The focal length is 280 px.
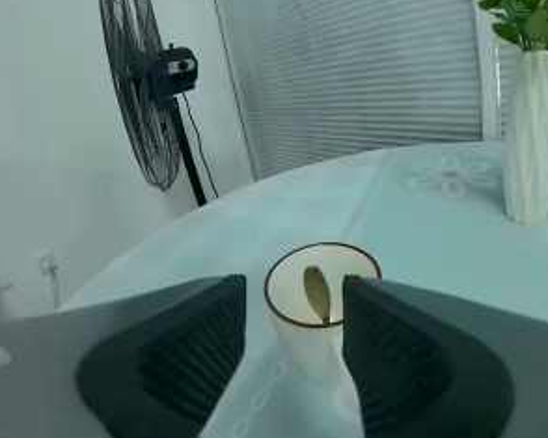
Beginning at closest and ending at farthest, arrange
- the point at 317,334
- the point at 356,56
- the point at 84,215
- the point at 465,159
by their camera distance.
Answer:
the point at 317,334 → the point at 465,159 → the point at 356,56 → the point at 84,215

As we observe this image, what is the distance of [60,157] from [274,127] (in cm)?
101.3

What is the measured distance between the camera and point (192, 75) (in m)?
0.86

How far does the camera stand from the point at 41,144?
3.489ft

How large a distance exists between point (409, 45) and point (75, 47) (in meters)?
1.39

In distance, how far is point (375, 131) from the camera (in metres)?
0.81

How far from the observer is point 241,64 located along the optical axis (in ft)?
3.80

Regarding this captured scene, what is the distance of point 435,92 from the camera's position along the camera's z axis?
0.61 m

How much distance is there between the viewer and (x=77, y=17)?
93.9 cm

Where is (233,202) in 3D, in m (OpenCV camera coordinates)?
(-0.077, -0.031, 0.548)

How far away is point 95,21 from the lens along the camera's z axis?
991 mm

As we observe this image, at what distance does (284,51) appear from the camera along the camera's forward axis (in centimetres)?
92.3

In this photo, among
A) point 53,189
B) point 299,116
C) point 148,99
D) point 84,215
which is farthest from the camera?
point 84,215

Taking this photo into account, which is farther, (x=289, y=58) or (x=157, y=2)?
(x=157, y=2)

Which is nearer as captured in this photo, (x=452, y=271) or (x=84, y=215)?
(x=452, y=271)

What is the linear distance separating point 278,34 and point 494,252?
991 mm

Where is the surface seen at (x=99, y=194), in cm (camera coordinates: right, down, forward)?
(-86.2, -8.2, 130.1)

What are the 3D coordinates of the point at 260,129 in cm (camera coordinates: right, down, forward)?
(-7.0, -42.0, 129.1)

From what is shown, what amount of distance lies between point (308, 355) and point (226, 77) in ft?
4.50

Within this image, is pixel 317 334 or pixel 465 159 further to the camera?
pixel 465 159

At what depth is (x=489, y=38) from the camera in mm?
432

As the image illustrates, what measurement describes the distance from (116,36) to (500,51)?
3.900ft

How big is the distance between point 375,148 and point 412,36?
0.37 m
